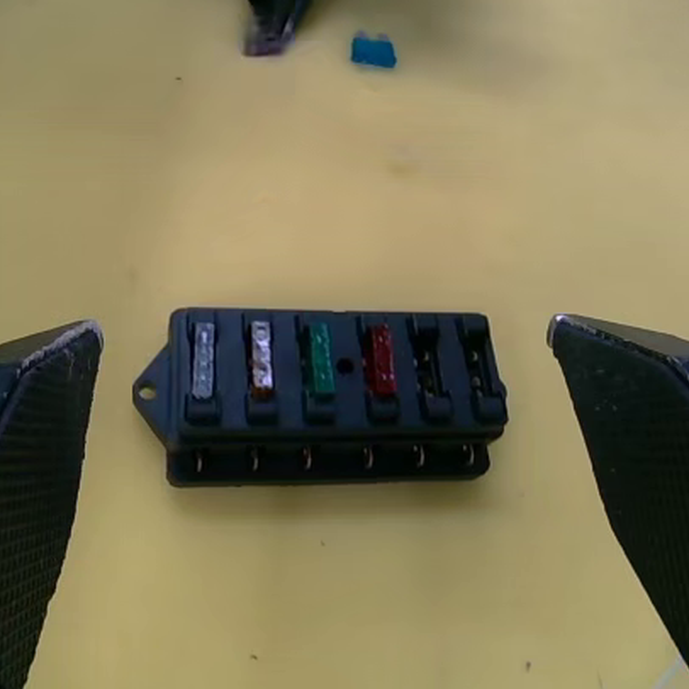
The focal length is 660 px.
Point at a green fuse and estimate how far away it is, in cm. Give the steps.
Pixel: (319, 362)
Endpoints: (316, 322), (322, 395)
Span in the image = sqrt((322 - 316)^2 + (395 - 322)^2) = 73 px
Real span: about 2.0 cm
Depth = focal length * real span / span in the image = 660 * 2.0 / 73 = 18.1 cm
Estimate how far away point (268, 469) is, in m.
0.179
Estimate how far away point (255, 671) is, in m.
0.163
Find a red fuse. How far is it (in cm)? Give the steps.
Pixel: (379, 340)
Endpoints: (375, 326), (383, 397)
Span in the image = sqrt((383 - 375)^2 + (397 - 326)^2) = 71 px
Real span: about 2.0 cm
Depth = focal length * real span / span in the image = 660 * 2.0 / 71 = 18.6 cm
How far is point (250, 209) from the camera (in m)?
0.231
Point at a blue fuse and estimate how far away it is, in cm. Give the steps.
Pixel: (367, 51)
Endpoints: (351, 48), (393, 52)
Span in the image = sqrt((393 - 351)^2 + (52 - 48)^2) = 42 px
Real span: about 1.8 cm
Depth = focal length * real span / span in the image = 660 * 1.8 / 42 = 28.3 cm
